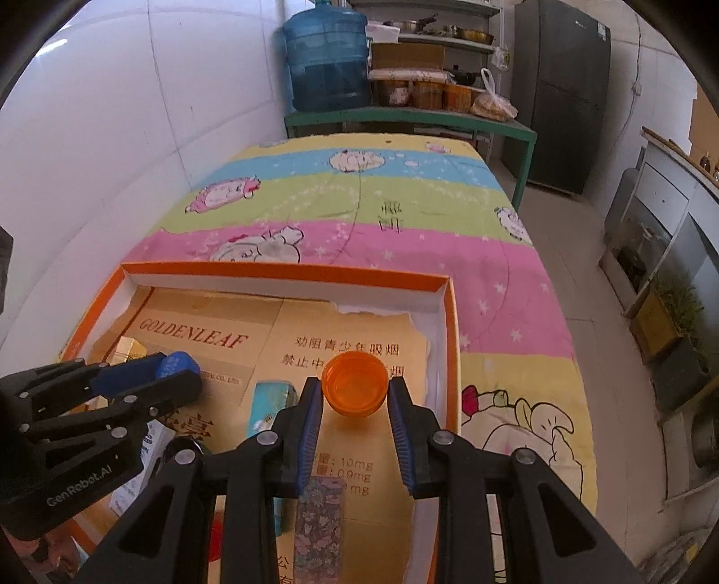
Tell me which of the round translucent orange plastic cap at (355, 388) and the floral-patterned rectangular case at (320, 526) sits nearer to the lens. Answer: The floral-patterned rectangular case.
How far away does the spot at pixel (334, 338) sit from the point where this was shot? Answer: 173 mm.
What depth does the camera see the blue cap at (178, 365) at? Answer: 138 mm.
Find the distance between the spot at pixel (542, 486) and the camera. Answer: 52 mm.
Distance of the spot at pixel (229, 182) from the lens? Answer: 370 mm.
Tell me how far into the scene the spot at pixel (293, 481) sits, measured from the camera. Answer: 66 mm.
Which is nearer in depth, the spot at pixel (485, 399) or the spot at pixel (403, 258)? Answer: The spot at pixel (485, 399).
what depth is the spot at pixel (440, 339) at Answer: 156 mm.
